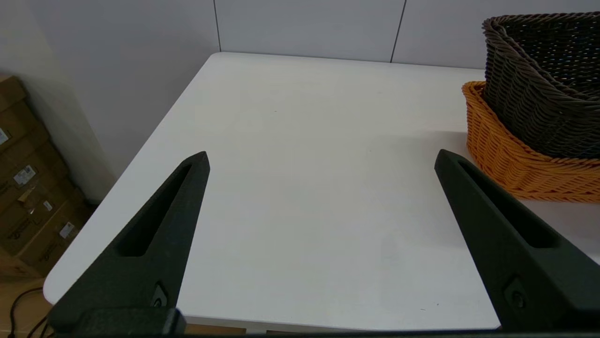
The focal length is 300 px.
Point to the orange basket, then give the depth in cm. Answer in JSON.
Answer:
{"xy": [510, 159], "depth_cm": 33.7}

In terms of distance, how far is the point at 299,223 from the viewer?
1.120 ft

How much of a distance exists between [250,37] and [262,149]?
1.181 feet

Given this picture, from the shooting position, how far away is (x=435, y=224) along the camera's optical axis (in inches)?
13.85

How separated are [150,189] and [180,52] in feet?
1.524

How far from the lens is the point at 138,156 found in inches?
16.12

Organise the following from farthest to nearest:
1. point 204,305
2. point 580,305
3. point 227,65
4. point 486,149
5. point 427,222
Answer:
1. point 227,65
2. point 486,149
3. point 427,222
4. point 204,305
5. point 580,305

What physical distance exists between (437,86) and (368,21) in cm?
20.0

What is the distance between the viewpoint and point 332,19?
63.7cm

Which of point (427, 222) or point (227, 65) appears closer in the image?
point (427, 222)

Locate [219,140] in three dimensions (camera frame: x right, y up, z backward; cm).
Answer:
(-12.6, 4.8, -44.8)

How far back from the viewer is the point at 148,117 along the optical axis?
2.758ft

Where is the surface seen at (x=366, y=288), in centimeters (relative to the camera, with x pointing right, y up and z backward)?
(5.9, -10.9, -28.8)

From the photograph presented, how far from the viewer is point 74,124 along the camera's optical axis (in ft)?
3.094

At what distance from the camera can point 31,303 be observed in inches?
39.53

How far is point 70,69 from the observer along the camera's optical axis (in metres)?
0.756

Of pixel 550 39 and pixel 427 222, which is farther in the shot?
pixel 550 39

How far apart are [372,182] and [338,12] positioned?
416 millimetres
